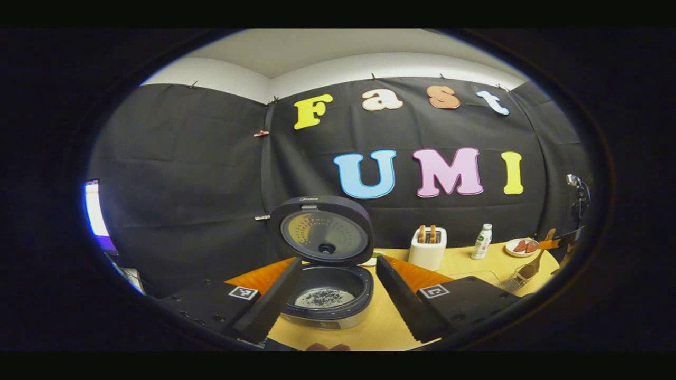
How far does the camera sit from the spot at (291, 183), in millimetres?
1012 millimetres
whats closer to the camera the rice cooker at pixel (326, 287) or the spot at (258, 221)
the rice cooker at pixel (326, 287)
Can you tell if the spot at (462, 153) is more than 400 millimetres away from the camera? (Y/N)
Y
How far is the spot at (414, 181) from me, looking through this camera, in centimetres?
79.2 centimetres
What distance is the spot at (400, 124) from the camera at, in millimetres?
802 millimetres
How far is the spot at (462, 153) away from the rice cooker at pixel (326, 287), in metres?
0.909 metres
